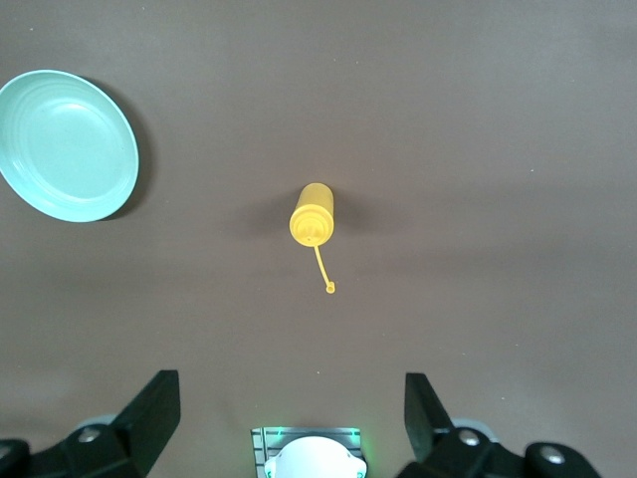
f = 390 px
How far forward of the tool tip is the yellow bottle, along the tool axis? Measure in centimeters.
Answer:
About 25.1cm
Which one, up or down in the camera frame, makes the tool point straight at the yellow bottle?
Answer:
Up
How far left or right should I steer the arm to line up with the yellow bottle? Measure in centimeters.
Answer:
0.5cm to the right
